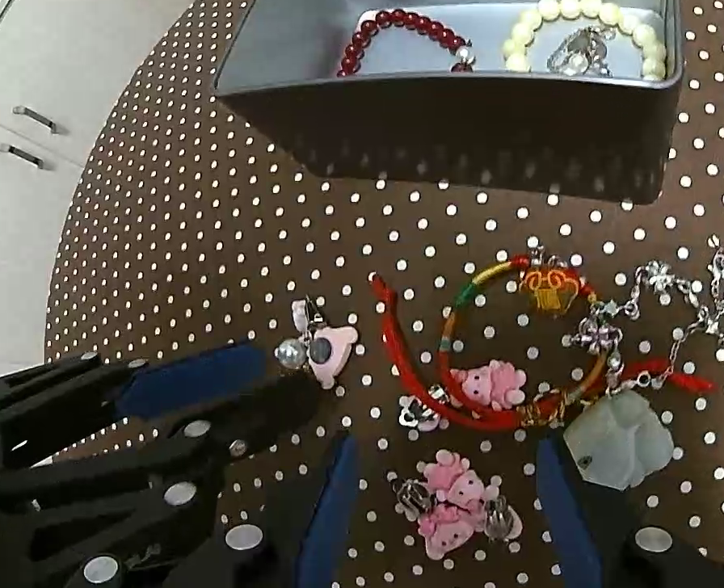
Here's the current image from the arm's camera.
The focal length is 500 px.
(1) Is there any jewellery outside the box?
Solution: Yes, several pieces.
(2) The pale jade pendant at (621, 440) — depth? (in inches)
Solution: 4.7
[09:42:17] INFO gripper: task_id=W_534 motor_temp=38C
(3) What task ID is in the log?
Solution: W_534
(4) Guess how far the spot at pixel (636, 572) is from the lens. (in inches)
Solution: 2.4
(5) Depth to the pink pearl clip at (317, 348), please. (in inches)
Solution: 6.8
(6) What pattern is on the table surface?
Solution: It has white polka dots on a brown background.
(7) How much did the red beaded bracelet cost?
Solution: I can't tell its price from the photo.
